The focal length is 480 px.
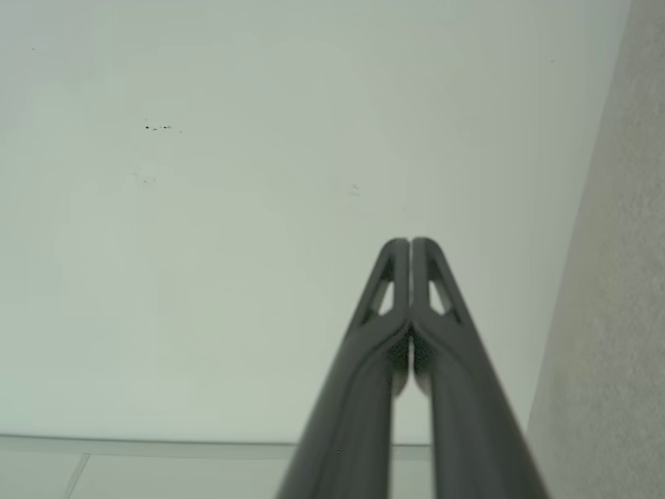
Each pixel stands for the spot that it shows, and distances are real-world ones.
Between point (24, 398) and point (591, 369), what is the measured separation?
118.6 cm

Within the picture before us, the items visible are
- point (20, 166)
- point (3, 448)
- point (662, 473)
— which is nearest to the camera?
point (662, 473)

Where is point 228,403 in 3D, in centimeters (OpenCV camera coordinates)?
(-21.1, 31.4, 103.2)

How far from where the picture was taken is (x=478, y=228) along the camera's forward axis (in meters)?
0.663

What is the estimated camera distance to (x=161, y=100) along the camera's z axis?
2.092ft

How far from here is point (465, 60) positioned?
0.524m

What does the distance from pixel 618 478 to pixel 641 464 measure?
0.044 metres

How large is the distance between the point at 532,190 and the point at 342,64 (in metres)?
0.297

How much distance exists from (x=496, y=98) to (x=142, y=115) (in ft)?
1.498

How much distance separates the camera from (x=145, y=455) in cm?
107.8

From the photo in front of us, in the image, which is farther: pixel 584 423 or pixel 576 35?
pixel 576 35

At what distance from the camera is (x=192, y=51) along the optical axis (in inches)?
23.17

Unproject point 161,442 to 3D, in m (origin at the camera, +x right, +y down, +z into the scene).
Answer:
(-0.367, 0.419, 1.114)

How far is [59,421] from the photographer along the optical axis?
1176 millimetres

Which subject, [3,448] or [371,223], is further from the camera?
[3,448]

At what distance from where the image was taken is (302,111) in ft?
1.997

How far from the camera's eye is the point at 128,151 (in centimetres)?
69.4

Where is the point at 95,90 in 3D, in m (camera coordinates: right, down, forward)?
(-0.302, -0.205, 0.645)

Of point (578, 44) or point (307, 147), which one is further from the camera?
point (307, 147)

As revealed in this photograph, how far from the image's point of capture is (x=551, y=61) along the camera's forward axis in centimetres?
50.2

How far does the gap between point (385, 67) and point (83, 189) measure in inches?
19.04

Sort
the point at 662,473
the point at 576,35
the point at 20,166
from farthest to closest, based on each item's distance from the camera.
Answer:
the point at 20,166 → the point at 576,35 → the point at 662,473

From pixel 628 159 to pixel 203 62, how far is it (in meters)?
0.494
